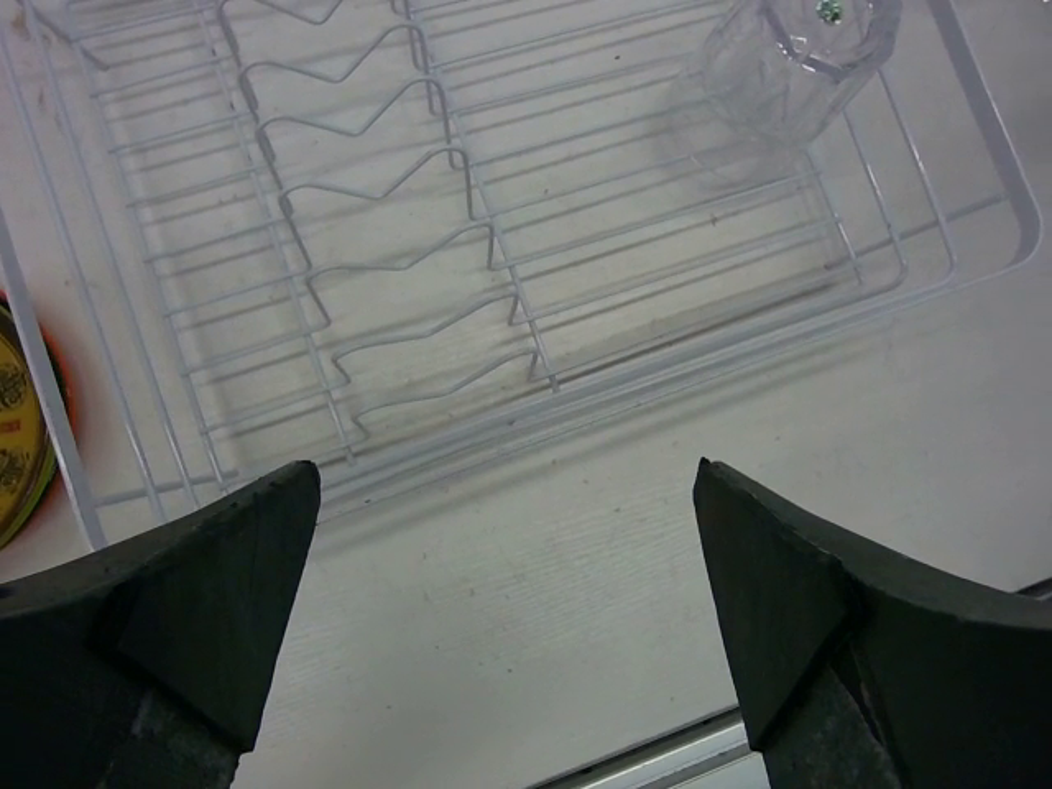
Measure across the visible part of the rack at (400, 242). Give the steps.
Real span ≈ 56.6 cm
Opposite edges: (71, 274), (1014, 156)
Span in the image = √((1014 − 71)² + (274 − 156)²) = 950 px
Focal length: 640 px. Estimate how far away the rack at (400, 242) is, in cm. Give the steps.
Depth = focal length × real span / span in the image = 640 × 56.6 / 950 = 38.1 cm
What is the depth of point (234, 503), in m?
0.12
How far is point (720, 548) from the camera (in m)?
0.13
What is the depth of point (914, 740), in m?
0.07
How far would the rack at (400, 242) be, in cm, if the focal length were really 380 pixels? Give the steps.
Depth = focal length × real span / span in the image = 380 × 56.6 / 950 = 22.6 cm
